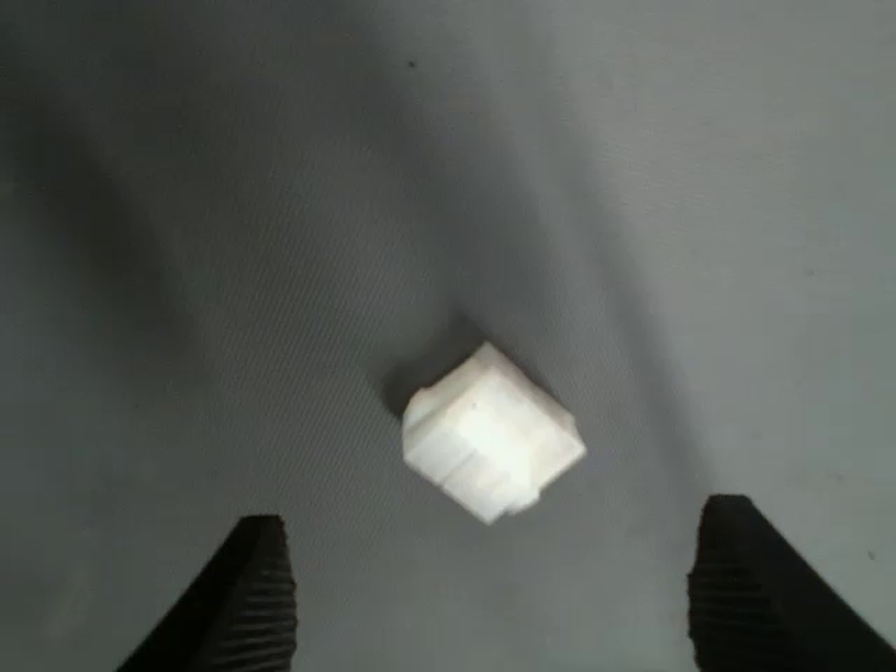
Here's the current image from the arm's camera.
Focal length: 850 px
[INFO] gripper opening for the white terminal: 28 mm
